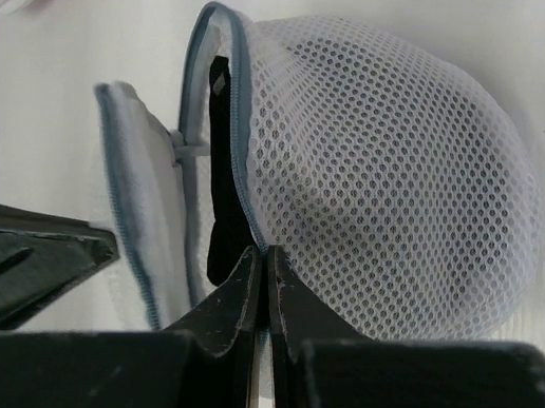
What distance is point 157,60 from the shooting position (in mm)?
358

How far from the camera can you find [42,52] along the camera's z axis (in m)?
0.488

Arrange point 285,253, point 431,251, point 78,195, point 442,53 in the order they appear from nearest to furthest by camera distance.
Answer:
point 285,253 → point 431,251 → point 442,53 → point 78,195

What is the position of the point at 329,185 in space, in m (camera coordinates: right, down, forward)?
(0.021, -0.007, 0.157)

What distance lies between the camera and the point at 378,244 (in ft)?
0.550

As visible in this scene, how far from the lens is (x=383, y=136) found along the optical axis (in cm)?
17.0

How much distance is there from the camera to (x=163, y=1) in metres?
0.351

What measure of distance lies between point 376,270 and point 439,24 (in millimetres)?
140

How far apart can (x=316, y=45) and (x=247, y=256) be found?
0.101 meters

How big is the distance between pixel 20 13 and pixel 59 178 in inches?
9.13

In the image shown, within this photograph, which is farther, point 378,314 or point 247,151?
point 378,314

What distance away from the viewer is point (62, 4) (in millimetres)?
455

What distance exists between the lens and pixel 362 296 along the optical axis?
0.165 meters

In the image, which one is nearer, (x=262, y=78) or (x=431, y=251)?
(x=262, y=78)

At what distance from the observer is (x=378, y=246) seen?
0.550ft

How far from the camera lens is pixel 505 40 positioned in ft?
0.647

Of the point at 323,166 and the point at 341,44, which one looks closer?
the point at 323,166

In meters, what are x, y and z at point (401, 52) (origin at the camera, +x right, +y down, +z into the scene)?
(0.059, -0.070, 0.188)

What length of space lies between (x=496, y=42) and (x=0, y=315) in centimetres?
26.1

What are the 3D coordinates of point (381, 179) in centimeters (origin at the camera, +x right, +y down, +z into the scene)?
(4.4, -1.0, 16.7)

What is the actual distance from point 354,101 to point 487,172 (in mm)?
69

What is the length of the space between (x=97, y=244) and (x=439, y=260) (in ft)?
0.489

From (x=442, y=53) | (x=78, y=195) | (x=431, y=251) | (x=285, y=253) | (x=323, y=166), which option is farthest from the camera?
(x=78, y=195)
